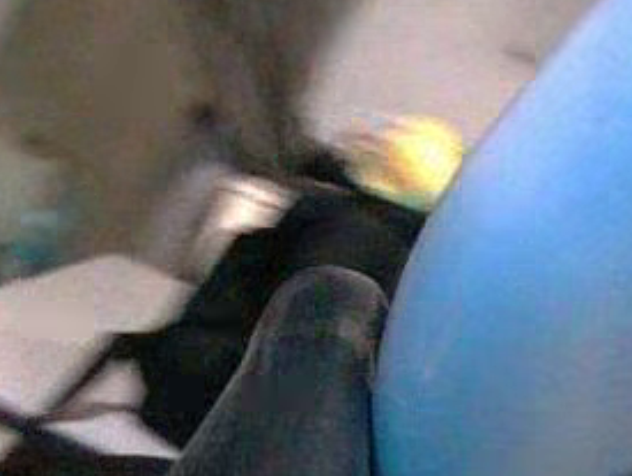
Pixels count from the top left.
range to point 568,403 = 6.1 centimetres
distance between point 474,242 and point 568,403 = 1.2 centimetres
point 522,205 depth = 6.1 centimetres
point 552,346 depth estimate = 6.0 centimetres
